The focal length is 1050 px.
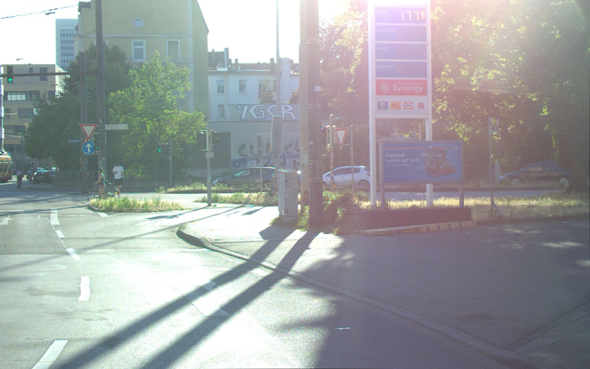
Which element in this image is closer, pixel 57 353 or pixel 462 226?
pixel 57 353

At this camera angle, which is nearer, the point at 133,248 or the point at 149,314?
the point at 149,314

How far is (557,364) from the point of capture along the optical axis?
26.5 ft

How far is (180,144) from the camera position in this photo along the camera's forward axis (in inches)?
3015

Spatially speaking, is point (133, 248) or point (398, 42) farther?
point (398, 42)

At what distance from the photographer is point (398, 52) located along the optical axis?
29.5 meters

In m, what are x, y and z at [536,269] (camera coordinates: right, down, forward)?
(3.37, 1.22, 14.55)

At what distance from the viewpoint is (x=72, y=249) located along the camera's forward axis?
21902mm

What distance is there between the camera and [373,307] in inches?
498

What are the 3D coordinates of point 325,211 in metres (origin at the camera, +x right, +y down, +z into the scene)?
(0.74, 0.70, 24.15)

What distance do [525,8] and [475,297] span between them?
2845cm

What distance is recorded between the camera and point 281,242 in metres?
21.8

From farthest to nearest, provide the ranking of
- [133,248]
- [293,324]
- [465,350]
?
[133,248]
[293,324]
[465,350]

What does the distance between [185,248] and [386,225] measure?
170 inches

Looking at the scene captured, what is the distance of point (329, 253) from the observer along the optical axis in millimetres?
18768

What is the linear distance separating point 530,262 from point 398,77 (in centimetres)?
1472

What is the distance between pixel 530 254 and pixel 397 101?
13.5 meters

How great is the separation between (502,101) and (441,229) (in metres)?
13.6

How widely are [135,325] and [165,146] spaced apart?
64978 millimetres

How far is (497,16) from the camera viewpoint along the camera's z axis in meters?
37.5

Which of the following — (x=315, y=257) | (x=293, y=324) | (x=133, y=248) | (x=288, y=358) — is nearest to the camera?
(x=288, y=358)

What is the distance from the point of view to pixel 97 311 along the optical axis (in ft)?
38.4

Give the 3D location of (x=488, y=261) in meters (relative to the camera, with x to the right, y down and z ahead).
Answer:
(2.95, 1.21, 15.92)
